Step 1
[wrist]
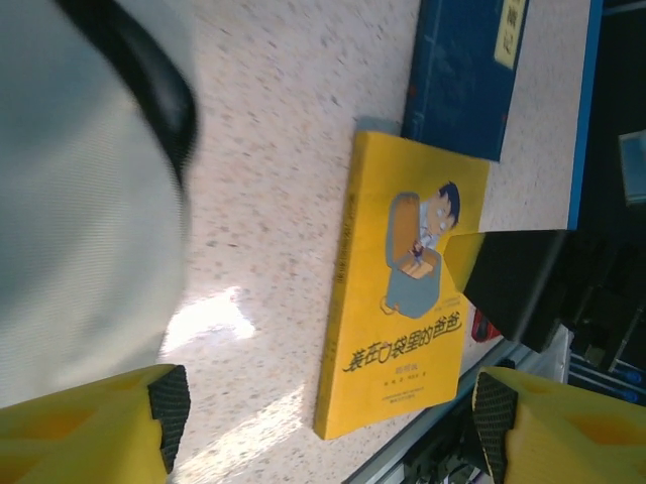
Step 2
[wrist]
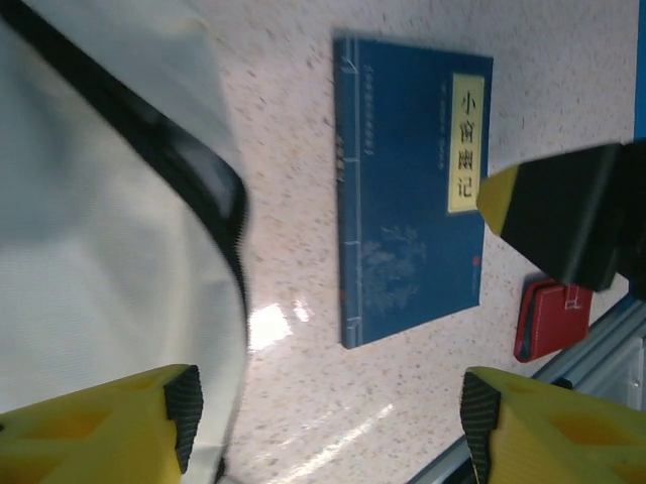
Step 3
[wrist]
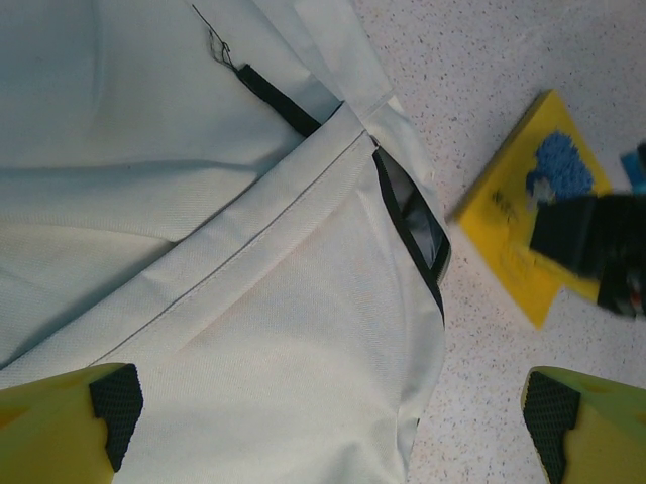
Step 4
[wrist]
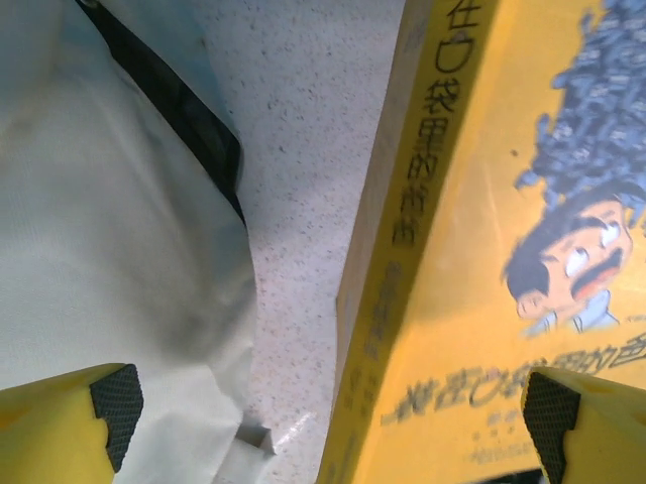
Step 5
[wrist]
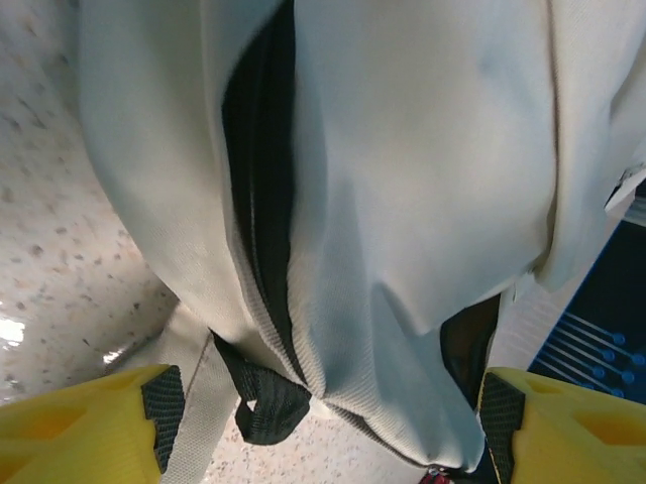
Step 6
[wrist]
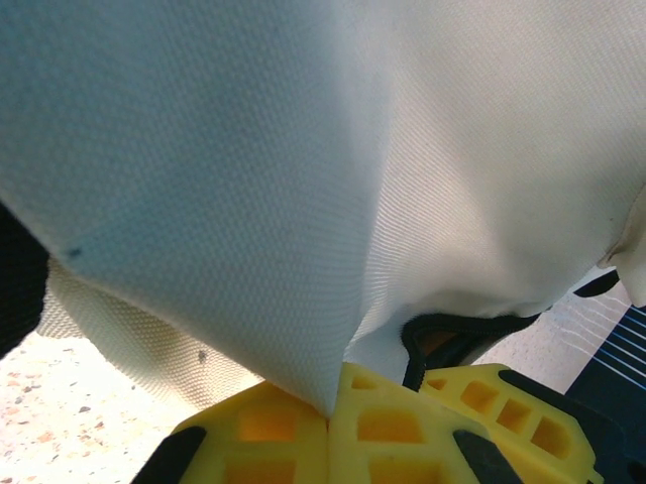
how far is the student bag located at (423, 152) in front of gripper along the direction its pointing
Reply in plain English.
The student bag located at (423, 152): 45 millimeters.
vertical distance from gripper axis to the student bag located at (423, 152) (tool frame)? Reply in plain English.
Around 44 millimeters up, I think.
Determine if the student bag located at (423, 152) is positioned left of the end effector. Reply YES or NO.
NO
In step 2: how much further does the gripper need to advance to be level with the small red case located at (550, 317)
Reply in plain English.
Roughly 227 millimeters.
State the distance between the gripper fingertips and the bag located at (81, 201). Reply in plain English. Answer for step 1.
About 89 millimeters.
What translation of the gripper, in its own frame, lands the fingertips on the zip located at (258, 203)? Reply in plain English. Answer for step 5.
Head 15 millimeters to the left, 43 millimeters up and 8 millimeters forward.
